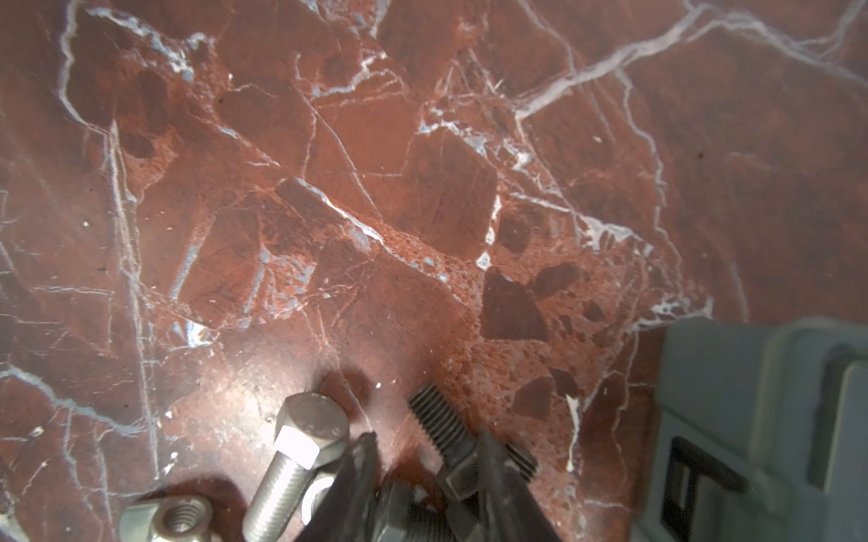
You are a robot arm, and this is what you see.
| gripper opening for the black bolt at (447, 432) | 0.5 in |
